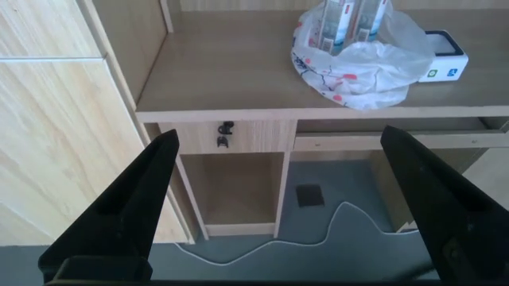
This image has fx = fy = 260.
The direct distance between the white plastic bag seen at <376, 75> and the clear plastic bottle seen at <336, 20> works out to 133 mm.
